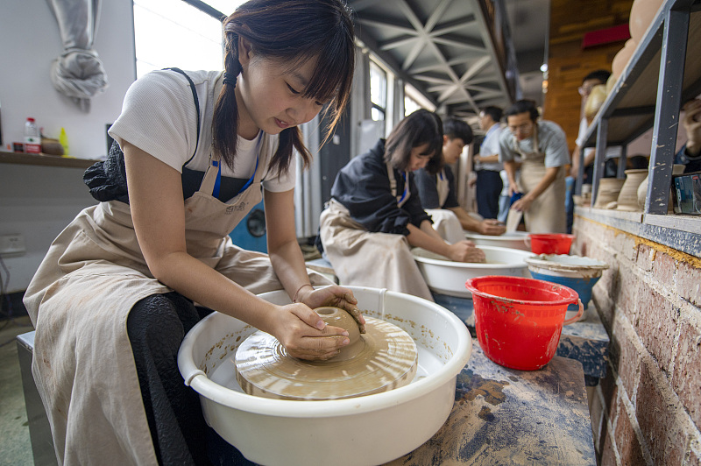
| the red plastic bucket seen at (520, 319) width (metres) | 0.21 |
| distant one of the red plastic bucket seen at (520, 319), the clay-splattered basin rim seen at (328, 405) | red plastic bucket |
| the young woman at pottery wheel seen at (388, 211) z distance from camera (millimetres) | 1725 |
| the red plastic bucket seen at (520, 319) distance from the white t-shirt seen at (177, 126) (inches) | 34 |
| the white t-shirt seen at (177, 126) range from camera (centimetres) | 87 |
